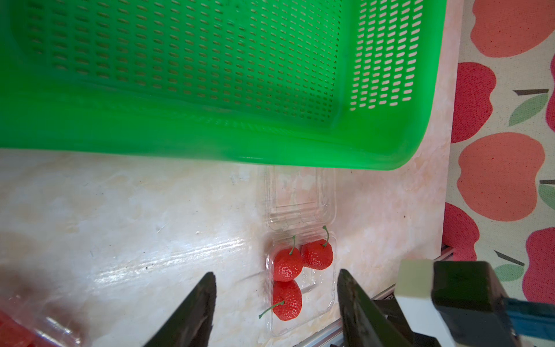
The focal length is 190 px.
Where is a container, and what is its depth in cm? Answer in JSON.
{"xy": [299, 188], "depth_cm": 25.1}
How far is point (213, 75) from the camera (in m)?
0.182
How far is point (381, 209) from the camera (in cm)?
34.4
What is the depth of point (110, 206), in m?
0.158
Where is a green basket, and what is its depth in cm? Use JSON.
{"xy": [286, 82], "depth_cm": 21.9}
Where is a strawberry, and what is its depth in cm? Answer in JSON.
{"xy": [288, 263], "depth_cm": 21.7}
